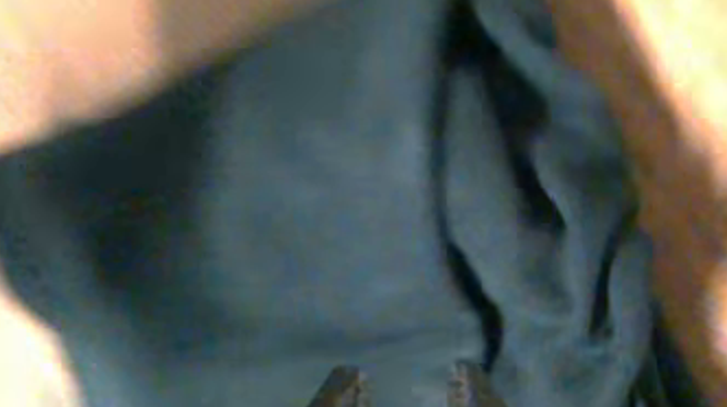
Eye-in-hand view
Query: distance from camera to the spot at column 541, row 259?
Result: 211 mm
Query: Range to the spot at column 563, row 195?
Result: 208 mm
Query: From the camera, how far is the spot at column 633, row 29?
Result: 213 mm
